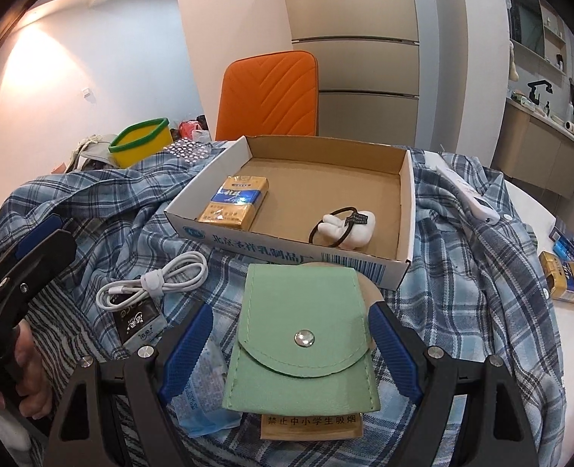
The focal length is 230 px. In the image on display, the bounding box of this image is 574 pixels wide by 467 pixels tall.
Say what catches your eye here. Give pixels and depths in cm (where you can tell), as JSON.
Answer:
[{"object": "cardboard box", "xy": [215, 231], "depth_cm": 20.6}, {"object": "gold cigarette pack", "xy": [236, 207], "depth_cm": 24.3}, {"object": "tan pack", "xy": [312, 427], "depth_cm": 9.0}, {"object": "hair tie", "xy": [346, 228]}, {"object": "green snap pouch", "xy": [302, 334], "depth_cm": 10.8}, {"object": "white remote", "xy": [469, 197], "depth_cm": 19.4}]

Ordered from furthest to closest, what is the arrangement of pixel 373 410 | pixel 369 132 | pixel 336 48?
pixel 369 132
pixel 336 48
pixel 373 410

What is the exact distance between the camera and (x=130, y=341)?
0.470ft

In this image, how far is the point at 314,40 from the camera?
0.69 meters

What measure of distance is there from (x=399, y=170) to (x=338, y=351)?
256mm

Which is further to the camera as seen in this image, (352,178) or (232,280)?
(352,178)

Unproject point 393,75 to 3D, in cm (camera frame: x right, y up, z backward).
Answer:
(42.1, 63.9, -70.3)

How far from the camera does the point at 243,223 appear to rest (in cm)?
22.7

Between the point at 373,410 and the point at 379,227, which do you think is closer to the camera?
the point at 373,410

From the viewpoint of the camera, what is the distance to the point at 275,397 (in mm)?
86

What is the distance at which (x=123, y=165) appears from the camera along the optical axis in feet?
1.25

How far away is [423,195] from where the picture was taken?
0.802 feet

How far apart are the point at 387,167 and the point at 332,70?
76.6 cm

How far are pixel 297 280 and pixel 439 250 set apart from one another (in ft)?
0.47

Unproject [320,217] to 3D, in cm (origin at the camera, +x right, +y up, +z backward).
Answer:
(3.5, 1.7, -24.4)

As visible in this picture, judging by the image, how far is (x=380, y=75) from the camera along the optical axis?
72.4 cm

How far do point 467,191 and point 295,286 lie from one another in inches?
8.94

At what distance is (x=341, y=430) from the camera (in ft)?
0.28
